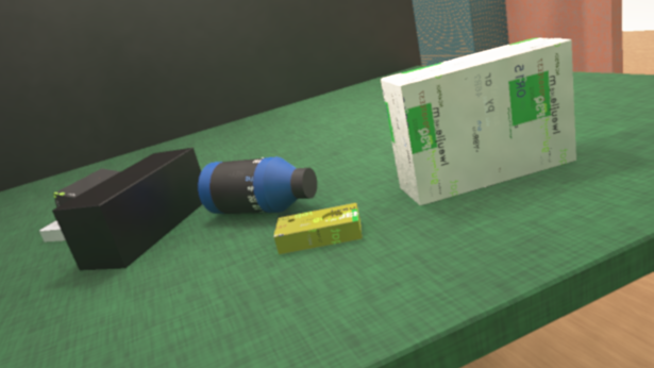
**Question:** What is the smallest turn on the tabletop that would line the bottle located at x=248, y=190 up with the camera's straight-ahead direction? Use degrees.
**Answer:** 61

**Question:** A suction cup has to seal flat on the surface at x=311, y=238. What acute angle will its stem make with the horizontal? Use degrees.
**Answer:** 0

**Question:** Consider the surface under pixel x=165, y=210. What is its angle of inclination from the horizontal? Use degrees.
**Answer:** 90

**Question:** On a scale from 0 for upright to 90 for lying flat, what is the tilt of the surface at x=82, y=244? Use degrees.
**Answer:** 0

